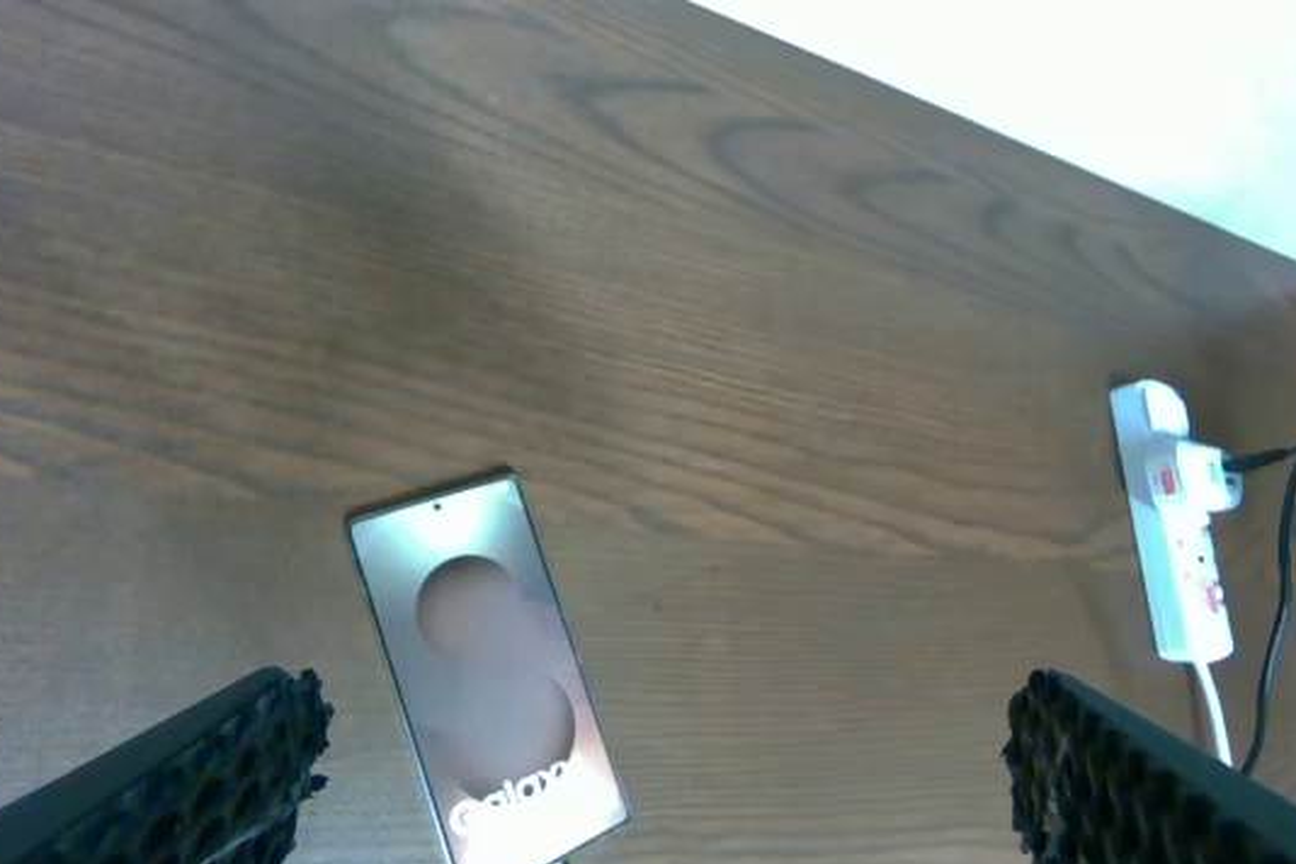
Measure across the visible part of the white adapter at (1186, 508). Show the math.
Real span ≈ 20.1 cm
Edge pixels: (1163, 384), (1215, 658)
Span in the image = √((1215 − 1163)² + (658 − 384)²) = 279 px
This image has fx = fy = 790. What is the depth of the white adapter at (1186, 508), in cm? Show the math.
Distance from the camera = focal length × real span ÷ span in the image = 790 × 20.1 ÷ 279 = 56.9 cm
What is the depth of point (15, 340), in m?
0.30
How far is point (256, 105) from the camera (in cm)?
36.3
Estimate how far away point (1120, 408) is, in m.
0.60
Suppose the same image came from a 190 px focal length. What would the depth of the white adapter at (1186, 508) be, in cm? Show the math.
Distance from the camera = focal length × real span ÷ span in the image = 190 × 20.1 ÷ 279 = 13.7 cm
